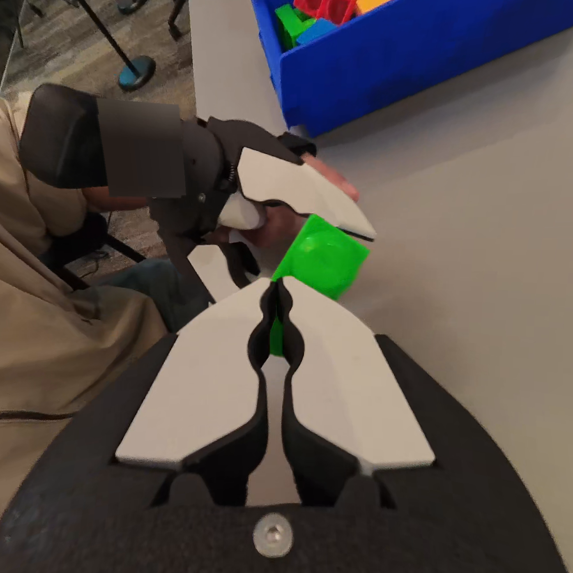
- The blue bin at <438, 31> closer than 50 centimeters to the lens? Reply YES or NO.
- YES
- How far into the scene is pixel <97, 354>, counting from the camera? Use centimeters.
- 38 centimeters
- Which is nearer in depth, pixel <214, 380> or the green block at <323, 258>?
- Pixel <214, 380>
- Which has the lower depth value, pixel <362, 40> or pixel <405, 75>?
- Pixel <362, 40>
